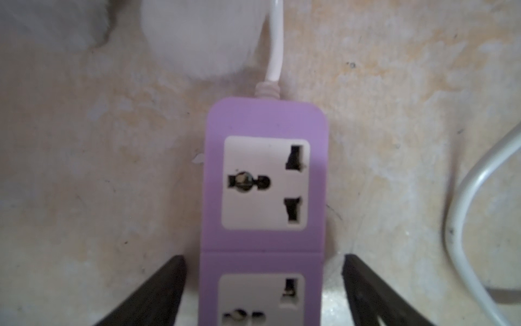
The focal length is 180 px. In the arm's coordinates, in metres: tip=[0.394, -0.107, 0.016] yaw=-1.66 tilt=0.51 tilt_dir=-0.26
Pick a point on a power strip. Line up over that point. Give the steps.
Power strip: pixel (266, 181)
Where the gripper would land: (263, 264)
Gap right in the picture ≈ -0.001 m
Gap up in the picture ≈ 0.042 m
Picture right, in the arm's axes = (cos(yaw), sin(yaw)) = (cos(-1.66), sin(-1.66)) = (-0.089, -0.996)
Picture up, in the arm's axes = (-sin(yaw), cos(yaw)) = (0.996, -0.089)
Move = gap right × picture right + gap up × picture up = -0.001 × (-0.089, -0.996) + 0.042 × (0.996, -0.089) = (0.042, -0.003) m
New position = tip + move = (0.394, -0.107) + (0.042, -0.003) = (0.436, -0.110) m
Distance to move = √(0.042² + (-0.003)²) = 0.042 m
Lined up to begin with (within 0.02 m)? 0.042 ≥ 0.02, so no
